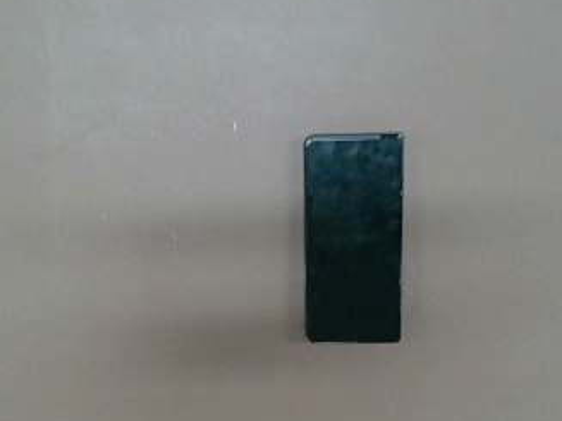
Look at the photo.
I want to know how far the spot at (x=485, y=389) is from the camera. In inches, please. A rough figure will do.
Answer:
21 inches
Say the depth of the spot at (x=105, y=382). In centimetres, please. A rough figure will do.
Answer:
51 centimetres
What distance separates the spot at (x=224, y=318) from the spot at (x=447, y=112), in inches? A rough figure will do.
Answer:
9 inches
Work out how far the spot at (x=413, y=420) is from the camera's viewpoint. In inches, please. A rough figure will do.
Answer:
21 inches
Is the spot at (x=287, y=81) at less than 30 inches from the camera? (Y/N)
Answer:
Y
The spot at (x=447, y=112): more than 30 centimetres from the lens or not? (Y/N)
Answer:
Y
